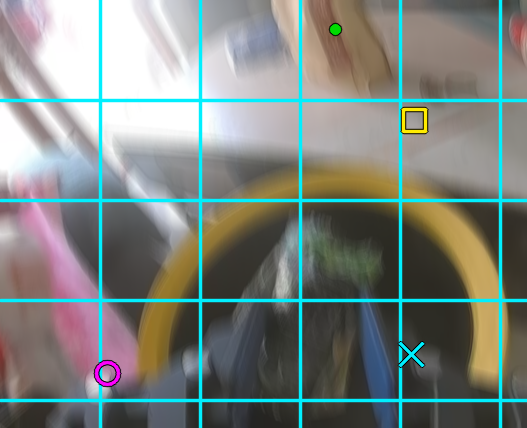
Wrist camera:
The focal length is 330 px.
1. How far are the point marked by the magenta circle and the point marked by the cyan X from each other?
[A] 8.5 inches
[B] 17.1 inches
[A]
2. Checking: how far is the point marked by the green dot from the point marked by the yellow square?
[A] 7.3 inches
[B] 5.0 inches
[A]
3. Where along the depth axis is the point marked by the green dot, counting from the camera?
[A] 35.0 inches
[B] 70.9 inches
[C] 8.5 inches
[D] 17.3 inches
[D]
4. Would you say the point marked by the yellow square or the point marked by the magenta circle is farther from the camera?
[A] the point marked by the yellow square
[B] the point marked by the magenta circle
[A]
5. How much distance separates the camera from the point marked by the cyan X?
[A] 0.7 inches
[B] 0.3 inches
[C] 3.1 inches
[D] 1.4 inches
[C]
